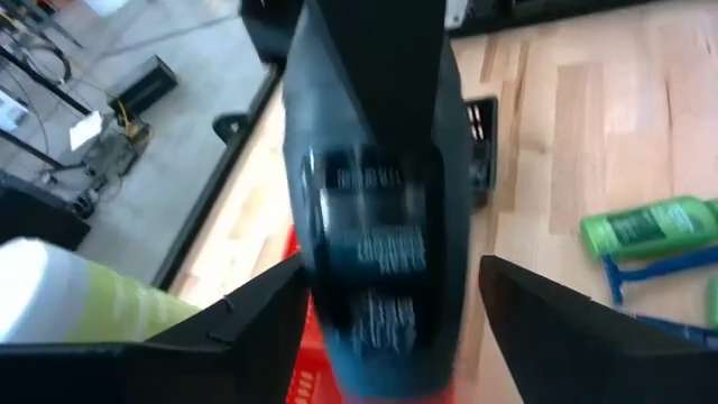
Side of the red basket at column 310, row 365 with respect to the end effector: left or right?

left

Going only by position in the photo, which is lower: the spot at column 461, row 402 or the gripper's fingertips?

the spot at column 461, row 402

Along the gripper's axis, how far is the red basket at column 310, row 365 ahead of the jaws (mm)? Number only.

161

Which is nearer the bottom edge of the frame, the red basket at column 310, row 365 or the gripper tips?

the red basket at column 310, row 365

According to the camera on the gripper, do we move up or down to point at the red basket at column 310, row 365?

down

